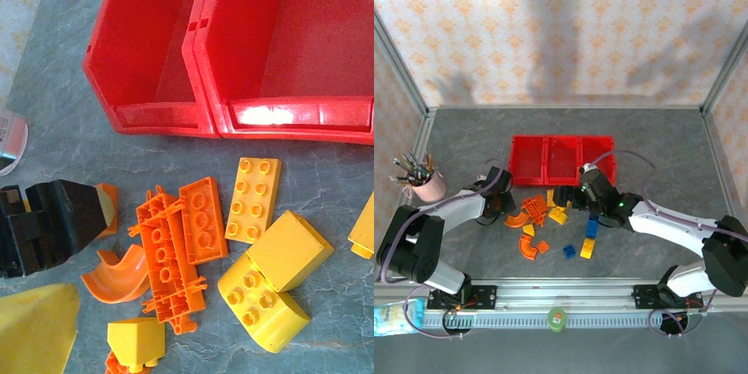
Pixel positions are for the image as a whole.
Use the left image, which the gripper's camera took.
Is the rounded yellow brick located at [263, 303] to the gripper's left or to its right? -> right
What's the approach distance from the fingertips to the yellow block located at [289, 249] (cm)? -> 7.6
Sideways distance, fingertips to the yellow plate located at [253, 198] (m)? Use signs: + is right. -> 0.016
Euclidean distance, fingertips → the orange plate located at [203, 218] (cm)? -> 15.1
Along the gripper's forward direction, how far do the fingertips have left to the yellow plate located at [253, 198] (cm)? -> 12.9
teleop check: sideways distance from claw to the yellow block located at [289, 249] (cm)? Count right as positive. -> 3.4
